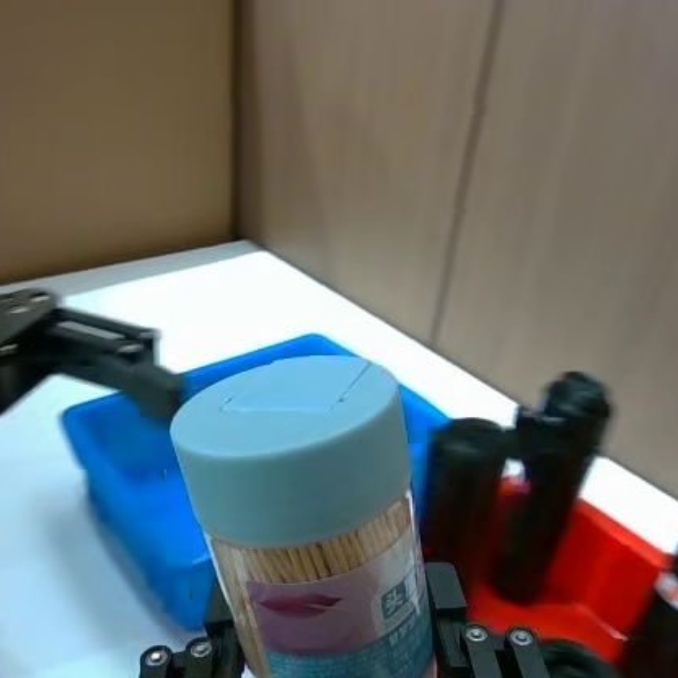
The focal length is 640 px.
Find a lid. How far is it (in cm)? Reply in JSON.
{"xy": [292, 447], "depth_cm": 11.0}
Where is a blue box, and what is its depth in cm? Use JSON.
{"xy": [124, 452], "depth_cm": 48.2}
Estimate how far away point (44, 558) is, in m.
0.426
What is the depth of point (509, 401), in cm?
63.6
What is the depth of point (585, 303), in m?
0.546
